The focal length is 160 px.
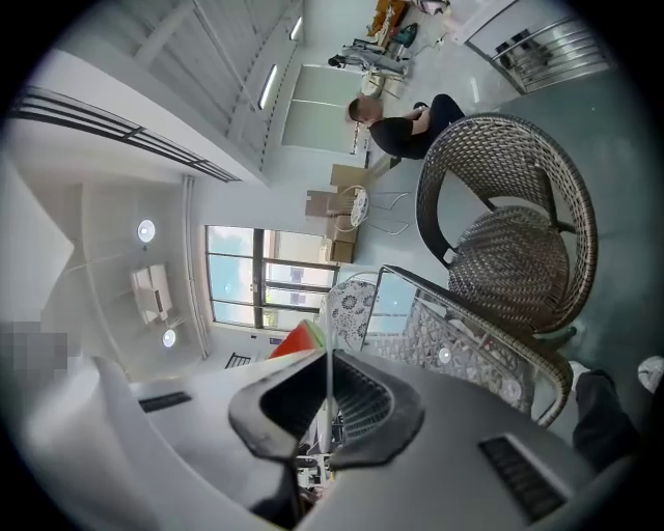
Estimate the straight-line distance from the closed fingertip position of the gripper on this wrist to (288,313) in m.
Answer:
4.989

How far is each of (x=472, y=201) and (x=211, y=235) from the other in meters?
5.407

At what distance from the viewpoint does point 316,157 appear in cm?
353.0

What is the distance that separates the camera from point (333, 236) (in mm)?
3314

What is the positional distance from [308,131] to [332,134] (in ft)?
2.078

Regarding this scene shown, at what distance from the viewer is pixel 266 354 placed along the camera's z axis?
183.62 inches

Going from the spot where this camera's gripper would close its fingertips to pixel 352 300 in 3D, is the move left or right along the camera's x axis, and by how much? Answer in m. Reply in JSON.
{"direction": "right", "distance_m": 0.126}

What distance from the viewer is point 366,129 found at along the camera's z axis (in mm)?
3354

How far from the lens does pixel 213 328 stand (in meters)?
4.316

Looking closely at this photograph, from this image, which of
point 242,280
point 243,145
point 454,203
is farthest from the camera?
point 242,280

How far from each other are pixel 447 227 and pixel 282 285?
4.440 metres

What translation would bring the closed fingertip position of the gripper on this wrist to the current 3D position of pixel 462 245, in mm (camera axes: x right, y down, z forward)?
(501, -149, 387)

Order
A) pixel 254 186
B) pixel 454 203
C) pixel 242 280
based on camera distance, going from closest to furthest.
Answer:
pixel 454 203
pixel 254 186
pixel 242 280

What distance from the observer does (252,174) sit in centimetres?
268.8

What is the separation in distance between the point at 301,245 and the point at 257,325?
2970 mm

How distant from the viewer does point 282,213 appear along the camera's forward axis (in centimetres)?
382.5

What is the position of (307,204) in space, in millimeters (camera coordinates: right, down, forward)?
(-600, -1617, 3672)

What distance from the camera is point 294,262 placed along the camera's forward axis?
447.7 centimetres

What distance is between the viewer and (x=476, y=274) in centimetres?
41.5

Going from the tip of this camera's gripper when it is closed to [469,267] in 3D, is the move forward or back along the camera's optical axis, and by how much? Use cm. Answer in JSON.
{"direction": "forward", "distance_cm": 34.4}

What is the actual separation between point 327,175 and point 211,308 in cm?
528.7

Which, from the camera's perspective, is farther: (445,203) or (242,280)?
(242,280)

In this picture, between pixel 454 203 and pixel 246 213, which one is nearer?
pixel 454 203

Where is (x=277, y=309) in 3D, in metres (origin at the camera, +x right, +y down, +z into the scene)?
(-1.687, 1.214, 4.652)

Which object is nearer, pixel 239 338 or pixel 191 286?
pixel 191 286

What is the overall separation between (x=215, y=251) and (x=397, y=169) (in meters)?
4.944

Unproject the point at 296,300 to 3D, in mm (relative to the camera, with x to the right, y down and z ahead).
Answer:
(-1101, 918, 4719)
